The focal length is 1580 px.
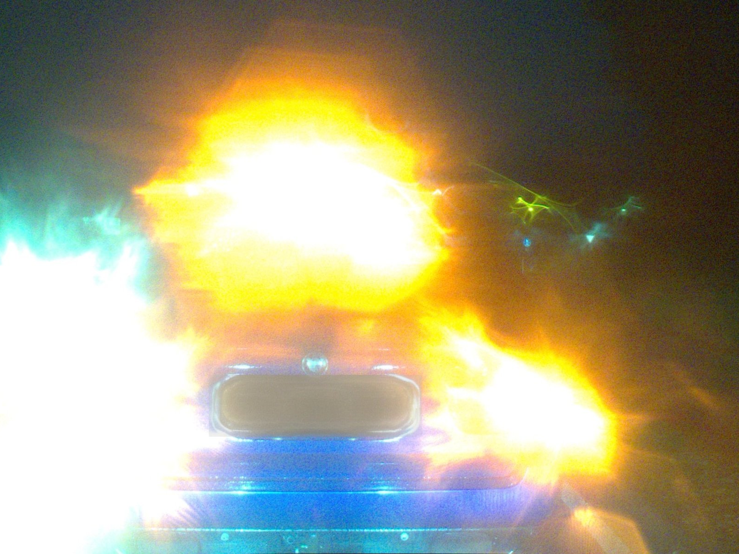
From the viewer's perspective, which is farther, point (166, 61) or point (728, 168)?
point (728, 168)

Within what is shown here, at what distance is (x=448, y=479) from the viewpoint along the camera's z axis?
5249 mm

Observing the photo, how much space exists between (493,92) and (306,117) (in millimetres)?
632

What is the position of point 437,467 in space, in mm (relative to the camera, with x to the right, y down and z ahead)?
(226, 629, 5254)

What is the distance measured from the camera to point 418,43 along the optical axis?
5.13 m

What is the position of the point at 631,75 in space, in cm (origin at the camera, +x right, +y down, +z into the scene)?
(800, -611, 4828)

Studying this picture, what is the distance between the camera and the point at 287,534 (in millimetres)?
5193

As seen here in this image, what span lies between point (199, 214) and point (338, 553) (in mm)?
1275

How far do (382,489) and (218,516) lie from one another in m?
0.55

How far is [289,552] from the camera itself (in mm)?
5207

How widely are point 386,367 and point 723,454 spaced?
6.03 m

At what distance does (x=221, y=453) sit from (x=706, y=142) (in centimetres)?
3334

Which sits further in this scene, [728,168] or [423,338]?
[728,168]

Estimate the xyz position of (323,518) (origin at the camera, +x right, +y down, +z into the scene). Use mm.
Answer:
(-151, 790, 5211)

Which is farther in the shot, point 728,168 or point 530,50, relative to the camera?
point 728,168

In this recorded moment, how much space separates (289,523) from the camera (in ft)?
17.1

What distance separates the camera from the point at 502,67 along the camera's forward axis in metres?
5.17

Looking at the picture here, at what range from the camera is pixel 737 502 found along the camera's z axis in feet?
28.8

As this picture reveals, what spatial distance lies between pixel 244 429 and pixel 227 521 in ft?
1.01

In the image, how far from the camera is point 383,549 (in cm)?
518

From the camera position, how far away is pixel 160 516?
5.25m
